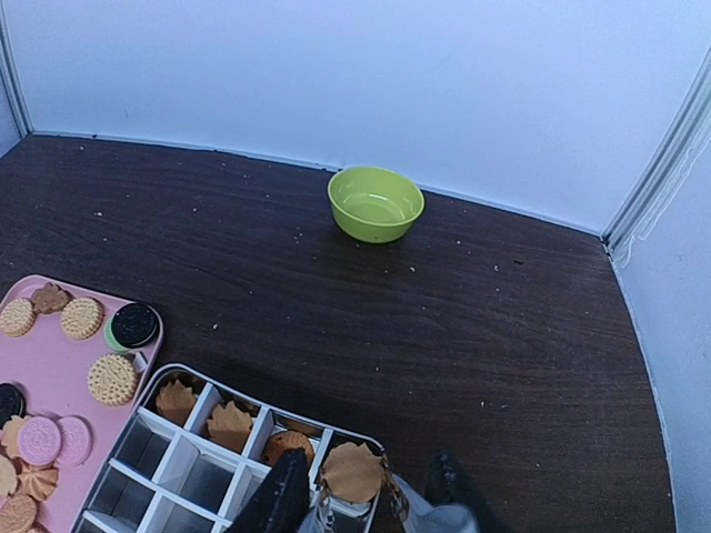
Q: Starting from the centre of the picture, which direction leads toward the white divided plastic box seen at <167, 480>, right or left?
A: left
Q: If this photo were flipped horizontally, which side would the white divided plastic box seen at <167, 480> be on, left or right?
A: right
